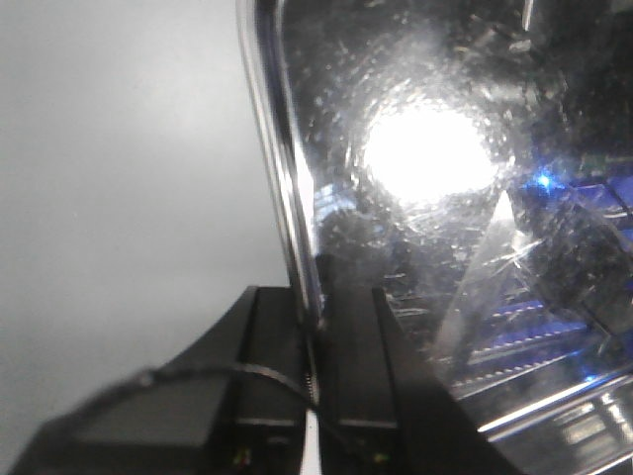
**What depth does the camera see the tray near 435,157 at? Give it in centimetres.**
15.5

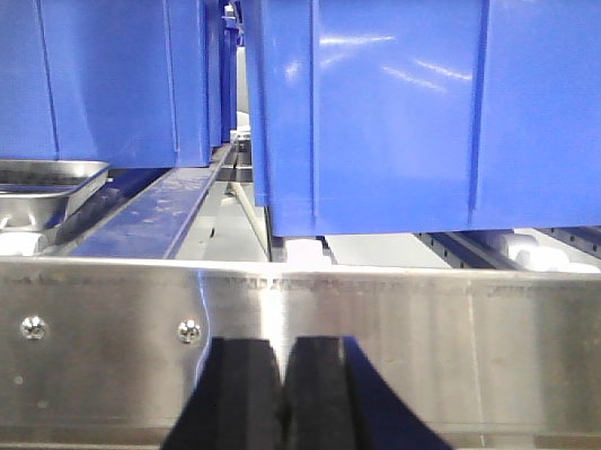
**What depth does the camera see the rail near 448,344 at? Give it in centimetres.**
22.7

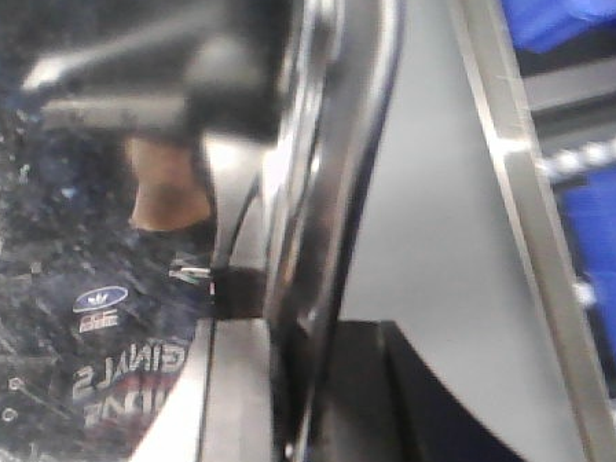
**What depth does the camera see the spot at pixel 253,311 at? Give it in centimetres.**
14.1

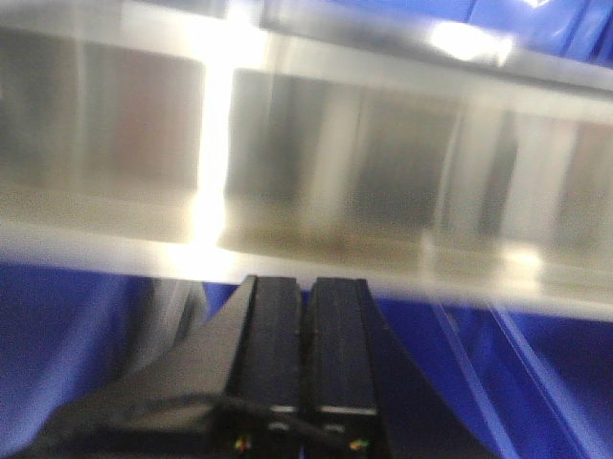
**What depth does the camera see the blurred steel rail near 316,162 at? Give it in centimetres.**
21.6

